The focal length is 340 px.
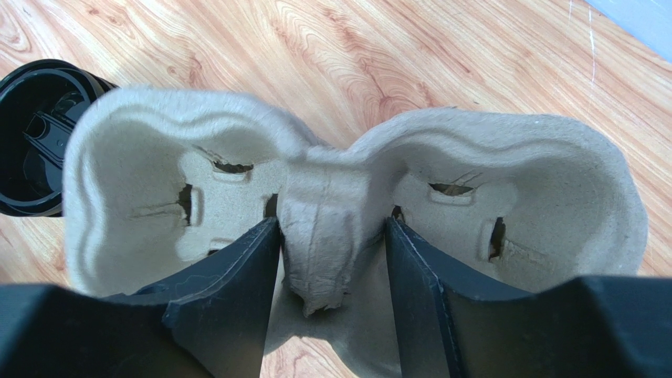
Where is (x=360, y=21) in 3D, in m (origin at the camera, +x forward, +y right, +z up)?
(0.267, 0.023, 0.131)

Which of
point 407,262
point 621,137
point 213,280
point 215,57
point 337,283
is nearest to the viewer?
point 213,280

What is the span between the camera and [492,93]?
249 mm

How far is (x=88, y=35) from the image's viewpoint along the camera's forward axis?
29.6 centimetres

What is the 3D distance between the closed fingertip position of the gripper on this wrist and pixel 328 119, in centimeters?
13.2

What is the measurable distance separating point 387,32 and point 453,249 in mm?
183

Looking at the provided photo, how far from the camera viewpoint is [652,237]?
0.740 ft

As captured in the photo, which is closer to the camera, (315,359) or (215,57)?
(315,359)

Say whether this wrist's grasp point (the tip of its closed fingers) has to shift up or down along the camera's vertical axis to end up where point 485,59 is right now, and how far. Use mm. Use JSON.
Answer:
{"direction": "up", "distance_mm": 113}

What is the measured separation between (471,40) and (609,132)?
117 mm

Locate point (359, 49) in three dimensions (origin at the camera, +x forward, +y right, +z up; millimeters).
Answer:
(264, 22, 109)

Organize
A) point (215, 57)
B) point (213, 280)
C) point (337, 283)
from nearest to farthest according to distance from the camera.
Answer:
point (213, 280) → point (337, 283) → point (215, 57)

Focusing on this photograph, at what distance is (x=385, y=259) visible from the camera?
15.1 cm

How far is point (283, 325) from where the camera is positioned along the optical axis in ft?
0.45

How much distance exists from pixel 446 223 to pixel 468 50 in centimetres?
16.1

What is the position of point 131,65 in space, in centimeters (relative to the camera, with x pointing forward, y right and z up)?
(28.7, -17.1, 10.4)

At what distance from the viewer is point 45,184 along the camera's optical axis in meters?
0.20

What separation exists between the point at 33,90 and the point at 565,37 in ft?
1.17

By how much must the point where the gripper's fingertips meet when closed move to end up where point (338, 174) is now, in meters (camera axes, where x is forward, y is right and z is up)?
(-0.024, 0.003, 0.022)

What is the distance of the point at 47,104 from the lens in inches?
8.09

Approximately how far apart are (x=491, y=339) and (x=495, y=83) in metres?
0.24

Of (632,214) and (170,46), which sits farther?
(170,46)

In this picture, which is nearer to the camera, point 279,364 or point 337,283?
point 337,283

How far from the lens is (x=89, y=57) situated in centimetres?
29.3

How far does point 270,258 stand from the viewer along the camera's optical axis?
130 mm

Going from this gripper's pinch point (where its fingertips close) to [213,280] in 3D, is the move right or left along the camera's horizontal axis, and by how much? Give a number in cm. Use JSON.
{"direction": "left", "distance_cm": 2.8}

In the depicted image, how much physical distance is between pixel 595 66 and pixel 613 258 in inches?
7.35
